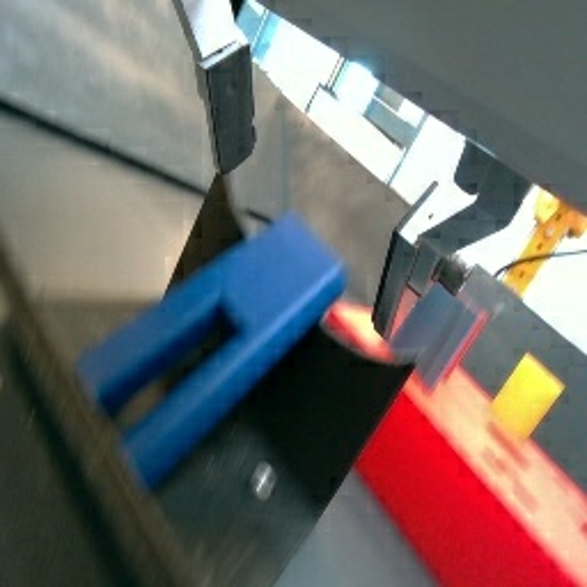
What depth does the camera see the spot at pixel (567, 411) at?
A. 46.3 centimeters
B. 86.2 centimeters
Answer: A. 46.3 centimeters
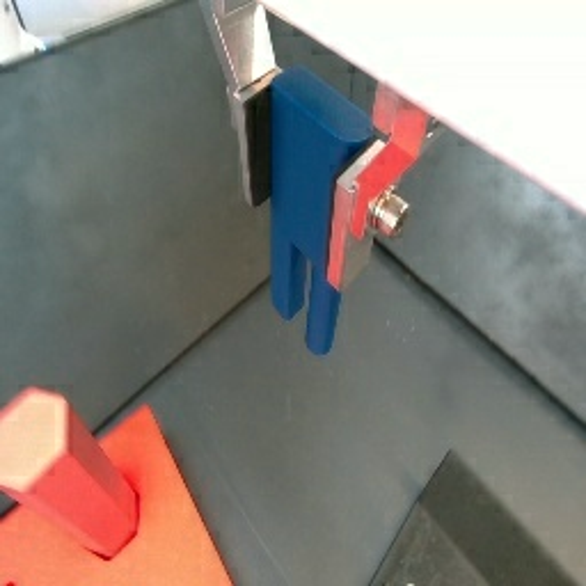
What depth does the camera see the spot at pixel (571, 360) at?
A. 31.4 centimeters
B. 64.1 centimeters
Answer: A. 31.4 centimeters
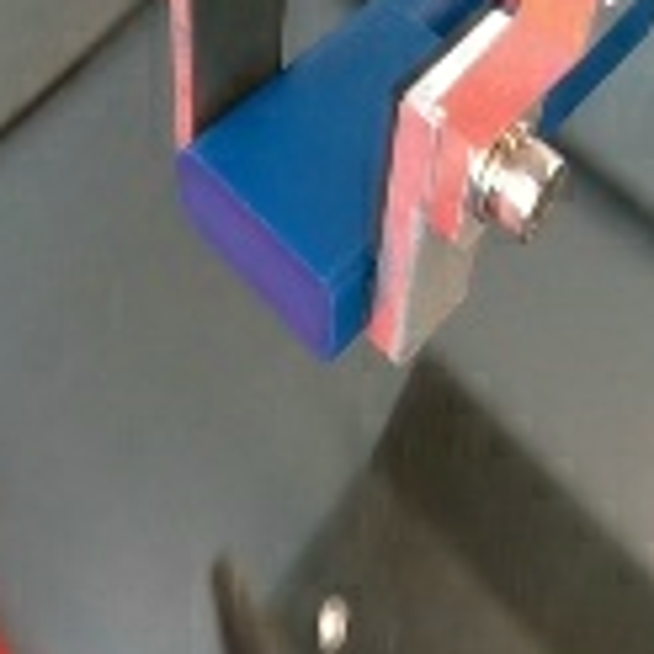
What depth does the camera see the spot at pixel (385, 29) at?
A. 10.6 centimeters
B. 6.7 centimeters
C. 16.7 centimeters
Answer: C. 16.7 centimeters
